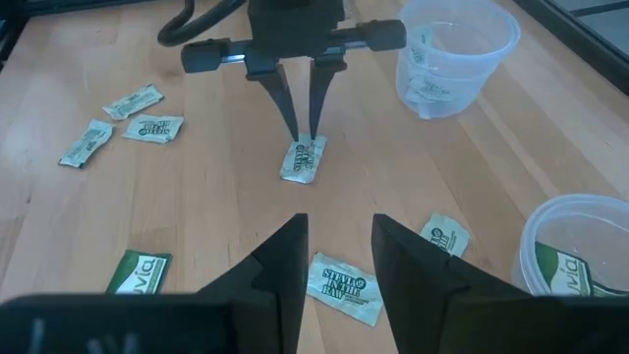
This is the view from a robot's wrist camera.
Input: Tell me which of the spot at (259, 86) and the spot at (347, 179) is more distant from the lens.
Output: The spot at (259, 86)
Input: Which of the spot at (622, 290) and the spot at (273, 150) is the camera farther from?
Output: The spot at (273, 150)
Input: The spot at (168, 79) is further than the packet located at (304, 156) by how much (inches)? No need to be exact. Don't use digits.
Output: Three inches
